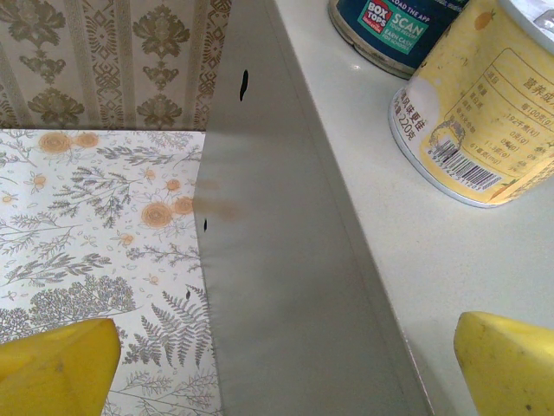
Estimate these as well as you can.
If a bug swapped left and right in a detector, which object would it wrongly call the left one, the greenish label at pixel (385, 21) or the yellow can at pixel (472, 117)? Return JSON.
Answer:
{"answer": "the yellow can"}
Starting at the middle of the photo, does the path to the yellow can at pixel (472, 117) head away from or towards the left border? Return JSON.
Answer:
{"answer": "away from"}
